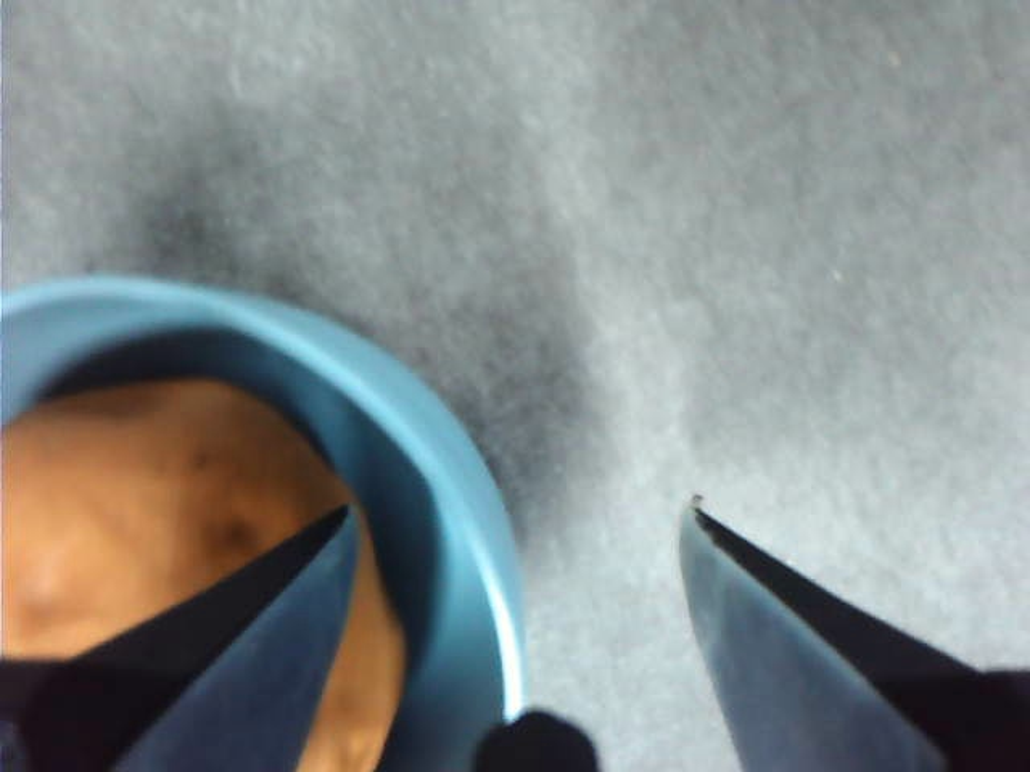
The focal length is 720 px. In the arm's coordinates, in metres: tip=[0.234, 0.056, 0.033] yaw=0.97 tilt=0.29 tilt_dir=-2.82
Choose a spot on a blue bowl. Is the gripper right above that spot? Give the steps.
Blue bowl: at (102, 330)
Where the gripper would land: (527, 523)
Gap right in the image ~ -0.068 m
Gap up in the image ~ 0.036 m
Image right, in the arm's axes = (cos(yaw), sin(yaw)) = (cos(0.97), sin(0.97)) = (0.565, 0.825)
Image up, in the arm's axes = (-sin(yaw), cos(yaw)) = (-0.825, 0.565)
Move = gap right * image right + gap up * image up = -0.068 * (0.565, 0.825) + 0.036 * (-0.825, 0.565) = (-0.068, -0.036) m
Target = tip + move = (0.234, 0.056) + (-0.068, -0.036) = (0.166, 0.020) m
Distance to move = sqrt((-0.068)**2 + (-0.036)**2) = 0.077 m
Lined up (within 0.02 m)? 0.077 >= 0.02, so no
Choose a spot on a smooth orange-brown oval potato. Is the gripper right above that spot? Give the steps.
Smooth orange-brown oval potato: at (145, 489)
Where the gripper would land: (527, 523)
Gap right in the image ~ -0.054 m
Gap up in the image ~ 0.013 m
Image right, in the arm's axes = (cos(yaw), sin(yaw)) = (cos(0.97), sin(0.97)) = (0.565, 0.825)
Image up, in the arm's axes = (-sin(yaw), cos(yaw)) = (-0.825, 0.565)
Move = gap right * image right + gap up * image up = -0.054 * (0.565, 0.825) + 0.013 * (-0.825, 0.565) = (-0.041, -0.037) m
Target = tip + move = (0.234, 0.056) + (-0.041, -0.037) = (0.193, 0.019) m
Distance to move = sqrt((-0.041)**2 + (-0.037)**2) = 0.055 m
Lined up (within 0.02 m)? 0.055 >= 0.02, so no
